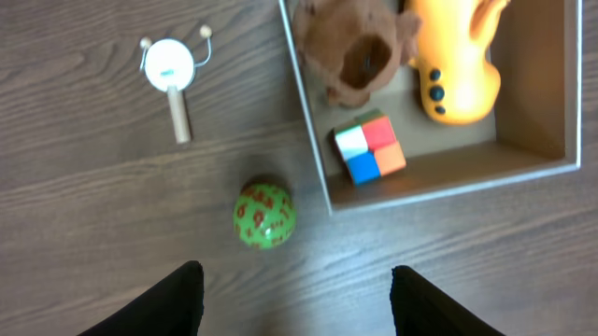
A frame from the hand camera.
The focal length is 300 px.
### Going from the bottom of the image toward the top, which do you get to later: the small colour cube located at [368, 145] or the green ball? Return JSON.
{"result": "the small colour cube"}

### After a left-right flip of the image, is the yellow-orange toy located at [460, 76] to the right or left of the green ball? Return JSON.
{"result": "left"}

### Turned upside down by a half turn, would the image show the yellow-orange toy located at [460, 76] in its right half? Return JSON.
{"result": "no"}

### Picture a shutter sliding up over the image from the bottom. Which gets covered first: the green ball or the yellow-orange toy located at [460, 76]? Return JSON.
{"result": "the green ball"}

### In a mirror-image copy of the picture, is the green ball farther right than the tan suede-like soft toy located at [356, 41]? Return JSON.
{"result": "yes"}

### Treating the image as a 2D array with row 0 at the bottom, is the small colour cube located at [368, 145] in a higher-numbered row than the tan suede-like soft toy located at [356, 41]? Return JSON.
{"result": "no"}

